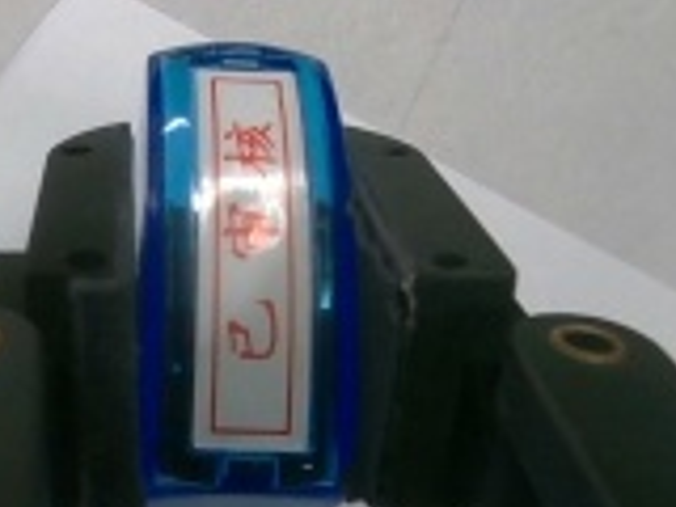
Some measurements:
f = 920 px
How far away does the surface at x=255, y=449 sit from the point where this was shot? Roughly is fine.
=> 4 inches
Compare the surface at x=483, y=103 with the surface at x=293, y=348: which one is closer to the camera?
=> the surface at x=293, y=348
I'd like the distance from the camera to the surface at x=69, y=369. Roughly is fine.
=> 3 inches
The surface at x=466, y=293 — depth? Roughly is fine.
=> 3 inches
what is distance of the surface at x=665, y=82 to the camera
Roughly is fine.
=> 8 inches
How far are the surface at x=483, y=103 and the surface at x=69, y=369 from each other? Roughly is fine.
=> 4 inches
